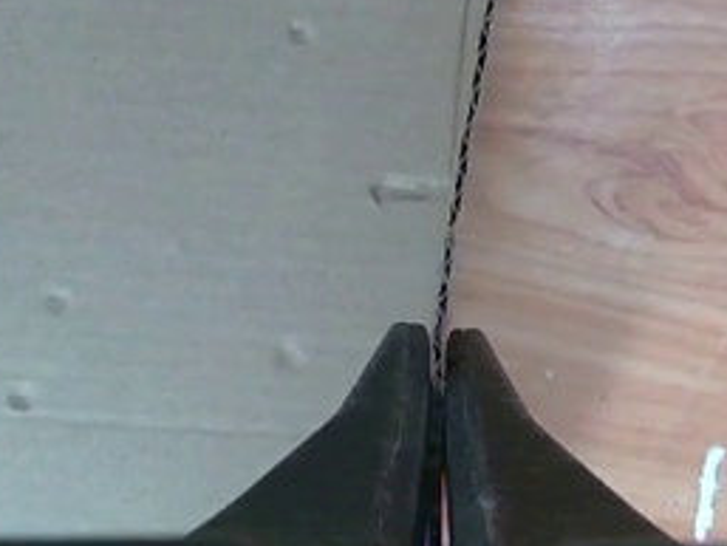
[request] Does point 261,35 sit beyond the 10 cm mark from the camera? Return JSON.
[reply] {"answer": true}
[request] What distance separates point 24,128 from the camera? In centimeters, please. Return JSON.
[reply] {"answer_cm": 19.5}
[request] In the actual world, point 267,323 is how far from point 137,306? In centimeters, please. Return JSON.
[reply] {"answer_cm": 2.5}
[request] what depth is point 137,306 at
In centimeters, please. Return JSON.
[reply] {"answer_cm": 21.3}
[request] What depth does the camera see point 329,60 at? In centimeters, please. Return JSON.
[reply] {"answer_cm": 18.7}
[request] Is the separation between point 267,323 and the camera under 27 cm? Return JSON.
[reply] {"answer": true}
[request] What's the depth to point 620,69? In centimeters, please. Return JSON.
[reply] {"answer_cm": 18.6}
